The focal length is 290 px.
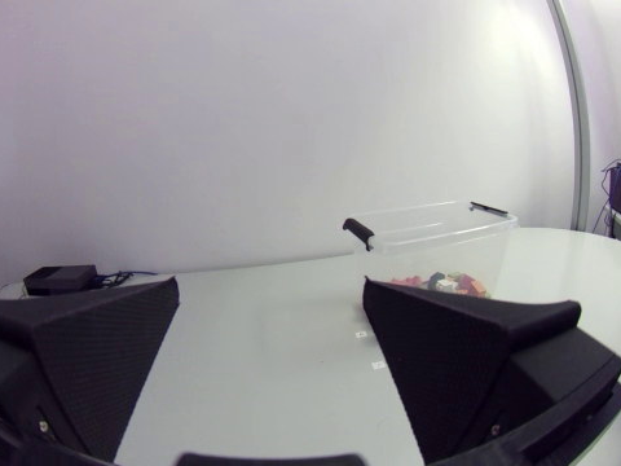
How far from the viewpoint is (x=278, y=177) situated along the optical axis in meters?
0.765

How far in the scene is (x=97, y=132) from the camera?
2.073 feet

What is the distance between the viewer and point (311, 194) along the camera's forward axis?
793 mm

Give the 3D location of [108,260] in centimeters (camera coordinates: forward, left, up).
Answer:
(73.4, 60.7, -9.7)

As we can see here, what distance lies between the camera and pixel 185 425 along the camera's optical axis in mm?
287

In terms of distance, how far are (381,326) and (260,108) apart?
0.723 metres

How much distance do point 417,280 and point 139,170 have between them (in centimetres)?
72.1

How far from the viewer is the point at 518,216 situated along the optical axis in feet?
3.147

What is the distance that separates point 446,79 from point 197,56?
0.756 metres

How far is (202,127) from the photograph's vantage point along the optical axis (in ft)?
2.267

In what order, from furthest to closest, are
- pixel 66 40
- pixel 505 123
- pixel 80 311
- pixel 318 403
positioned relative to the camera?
pixel 505 123 > pixel 66 40 > pixel 318 403 > pixel 80 311

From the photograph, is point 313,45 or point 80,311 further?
point 313,45

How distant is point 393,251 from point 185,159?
0.592m

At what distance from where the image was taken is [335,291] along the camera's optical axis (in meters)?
0.632

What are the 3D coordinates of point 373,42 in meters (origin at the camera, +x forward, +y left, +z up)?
(0.706, -0.201, 0.542)

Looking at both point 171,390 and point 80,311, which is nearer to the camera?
point 80,311

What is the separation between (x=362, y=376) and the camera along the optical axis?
0.378 m
